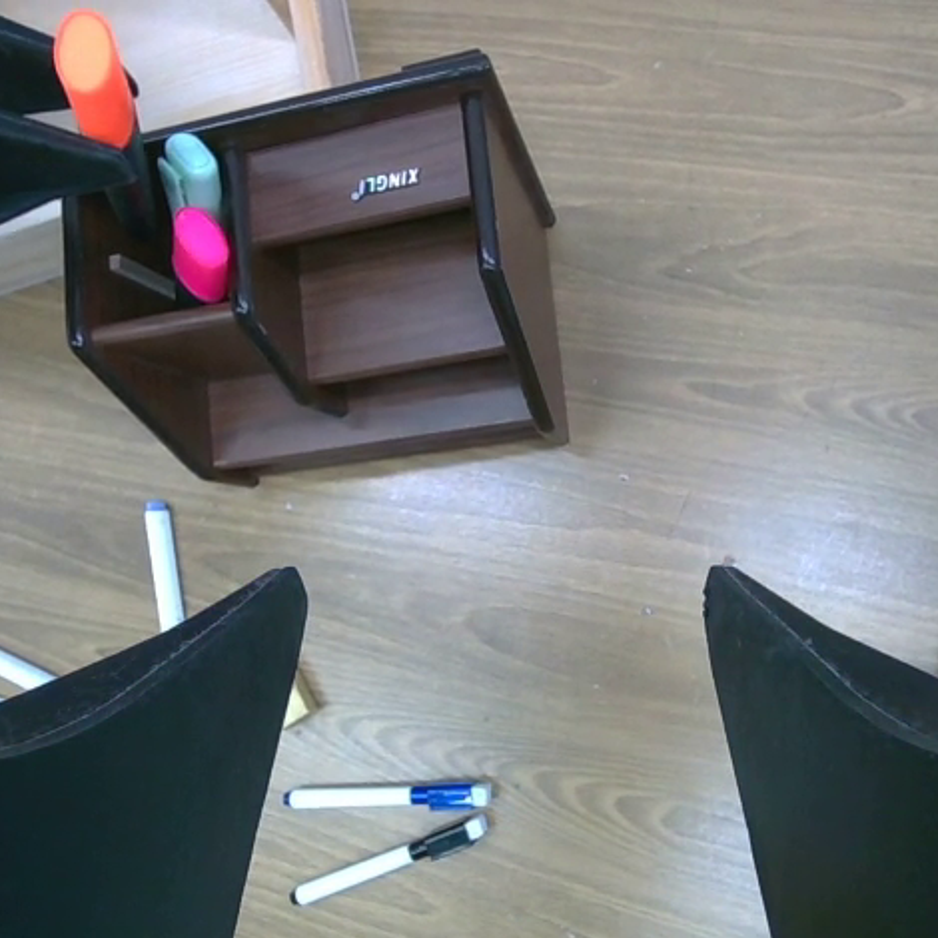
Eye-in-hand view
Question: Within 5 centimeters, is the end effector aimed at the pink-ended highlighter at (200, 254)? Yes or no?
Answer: no

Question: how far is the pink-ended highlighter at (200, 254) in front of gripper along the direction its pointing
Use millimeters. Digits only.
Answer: 175

